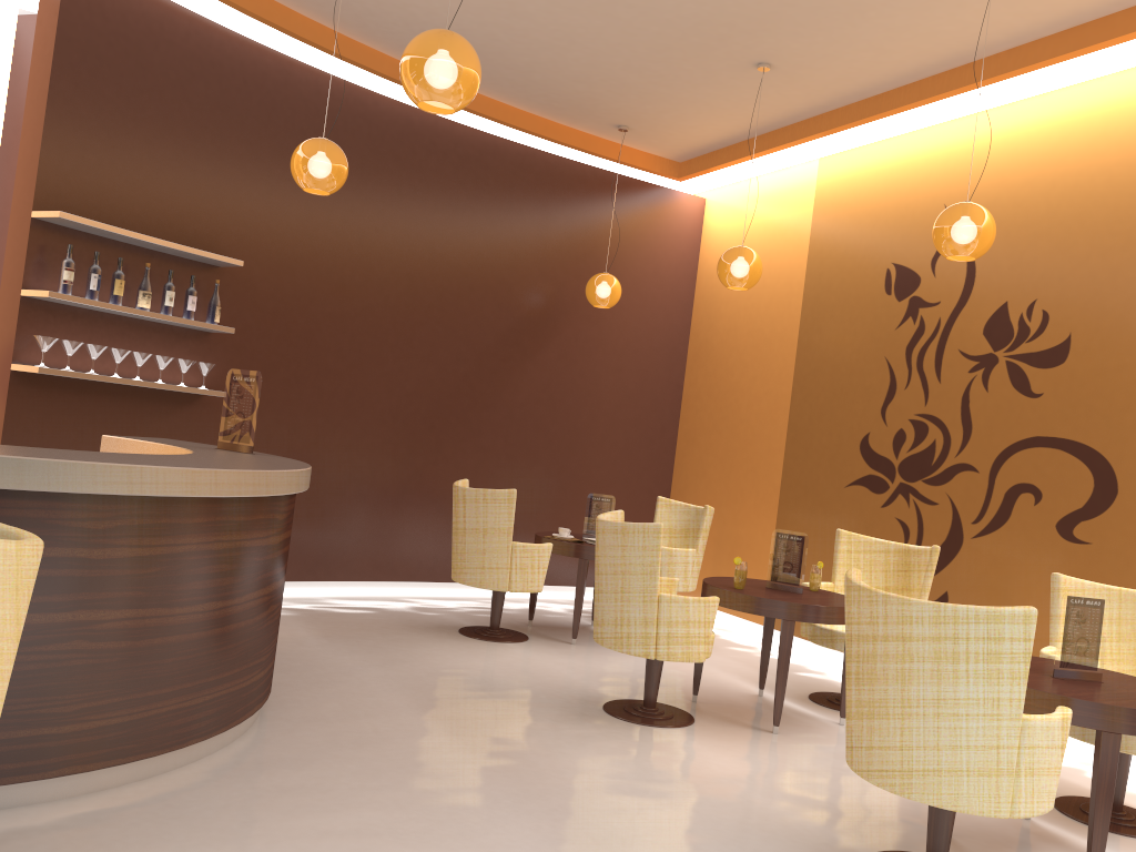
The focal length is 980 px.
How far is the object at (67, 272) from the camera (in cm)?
561.7
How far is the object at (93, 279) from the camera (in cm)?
576.7
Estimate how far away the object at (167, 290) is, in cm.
619.2
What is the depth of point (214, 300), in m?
6.42
